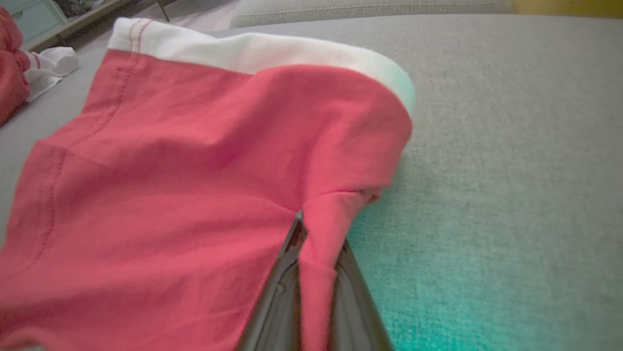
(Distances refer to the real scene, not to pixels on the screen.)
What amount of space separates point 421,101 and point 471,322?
0.117m

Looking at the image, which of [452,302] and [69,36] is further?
[69,36]

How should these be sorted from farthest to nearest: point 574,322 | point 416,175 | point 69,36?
point 69,36 → point 416,175 → point 574,322

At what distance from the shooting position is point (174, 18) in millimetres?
1679

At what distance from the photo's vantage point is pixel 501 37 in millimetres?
190

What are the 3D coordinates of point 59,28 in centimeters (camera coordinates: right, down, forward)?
(-166.6, -97.3, 147.1)

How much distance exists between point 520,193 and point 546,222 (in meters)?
0.014

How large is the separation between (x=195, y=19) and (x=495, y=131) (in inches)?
78.06

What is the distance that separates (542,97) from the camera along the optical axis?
0.451 feet

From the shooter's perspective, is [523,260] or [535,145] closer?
[523,260]

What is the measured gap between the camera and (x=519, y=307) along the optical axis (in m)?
0.078

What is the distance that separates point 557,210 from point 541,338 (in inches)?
2.04

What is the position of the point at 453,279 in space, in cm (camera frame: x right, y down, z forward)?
(5.1, 3.8, 8.7)

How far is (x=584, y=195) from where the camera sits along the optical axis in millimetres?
97

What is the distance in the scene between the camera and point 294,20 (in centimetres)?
47.9

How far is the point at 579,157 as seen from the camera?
0.356ft

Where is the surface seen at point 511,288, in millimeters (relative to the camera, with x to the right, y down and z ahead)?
(69, 39, 82)

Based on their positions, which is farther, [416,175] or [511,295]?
[416,175]

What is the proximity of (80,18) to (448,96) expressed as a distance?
245.6 centimetres

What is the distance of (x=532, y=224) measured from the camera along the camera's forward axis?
0.093 m

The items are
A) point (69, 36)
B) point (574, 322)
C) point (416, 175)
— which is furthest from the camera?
point (69, 36)

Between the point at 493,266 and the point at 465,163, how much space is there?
4.9cm

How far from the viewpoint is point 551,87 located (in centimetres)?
14.3
